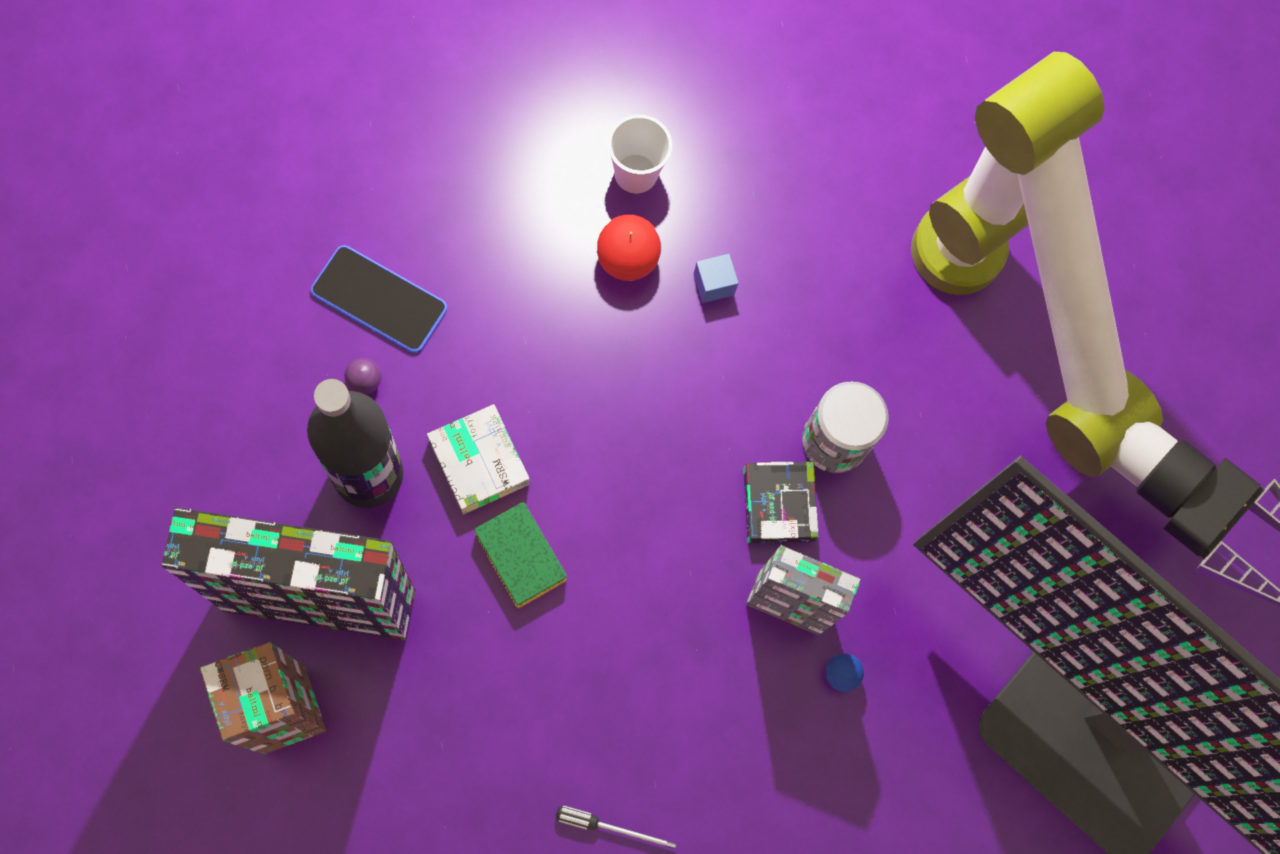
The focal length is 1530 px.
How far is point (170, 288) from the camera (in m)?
1.697
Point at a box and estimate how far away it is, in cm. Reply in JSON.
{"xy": [780, 502], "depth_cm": 164.9}
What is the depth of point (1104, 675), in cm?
145.0
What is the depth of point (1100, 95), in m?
1.424
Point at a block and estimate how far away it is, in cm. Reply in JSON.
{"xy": [715, 278], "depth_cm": 169.8}
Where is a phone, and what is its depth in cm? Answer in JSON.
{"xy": [379, 299], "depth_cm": 170.0}
